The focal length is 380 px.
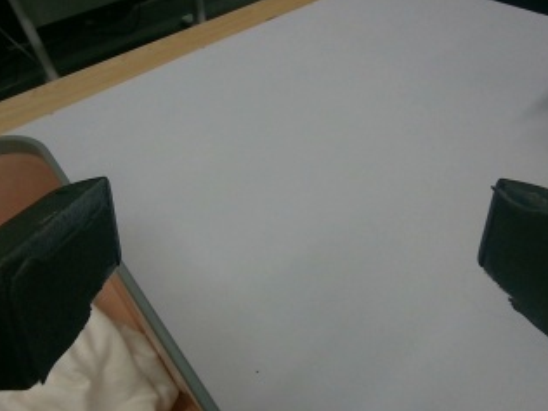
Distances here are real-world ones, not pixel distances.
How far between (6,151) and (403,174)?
308mm

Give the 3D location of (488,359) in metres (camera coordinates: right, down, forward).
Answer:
(0.131, 0.095, 0.230)

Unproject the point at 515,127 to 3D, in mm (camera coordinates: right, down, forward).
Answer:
(248, -80, 385)

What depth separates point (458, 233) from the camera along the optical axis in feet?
0.972

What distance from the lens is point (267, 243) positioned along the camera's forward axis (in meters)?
0.292

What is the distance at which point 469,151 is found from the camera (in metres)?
0.361

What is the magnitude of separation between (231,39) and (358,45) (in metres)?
0.174

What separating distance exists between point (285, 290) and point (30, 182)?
0.195m

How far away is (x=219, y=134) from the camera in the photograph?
384mm

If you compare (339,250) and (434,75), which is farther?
(434,75)

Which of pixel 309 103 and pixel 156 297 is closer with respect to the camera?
pixel 156 297

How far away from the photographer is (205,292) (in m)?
0.264

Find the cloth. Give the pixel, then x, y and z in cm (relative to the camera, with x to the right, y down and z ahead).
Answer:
(113,368), at (-8.4, 8.5, 19.6)

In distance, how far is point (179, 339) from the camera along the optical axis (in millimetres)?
243

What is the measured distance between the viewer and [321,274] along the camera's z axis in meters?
0.273

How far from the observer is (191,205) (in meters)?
0.320

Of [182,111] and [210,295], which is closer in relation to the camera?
[210,295]

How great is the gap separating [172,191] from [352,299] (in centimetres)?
17.8

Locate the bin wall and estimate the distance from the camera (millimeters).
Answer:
(156, 330), 152 millimeters
